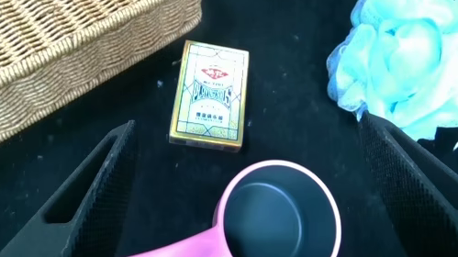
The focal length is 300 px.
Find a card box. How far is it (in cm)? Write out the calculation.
Location: (210, 94)
Opposite edges: (176, 91), (245, 101)
Span in the image = √((245 − 176)² + (101 − 91)²) = 70 px
Actual span ≈ 6.0 cm
Depth = focal length × actual span ÷ span in the image = 300 × 6.0 ÷ 70 = 25.7 cm
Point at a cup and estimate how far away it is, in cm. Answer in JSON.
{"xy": [278, 225], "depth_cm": 24.9}
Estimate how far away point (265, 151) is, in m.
0.270
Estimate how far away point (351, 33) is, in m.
0.273
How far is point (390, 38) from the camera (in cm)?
23.3
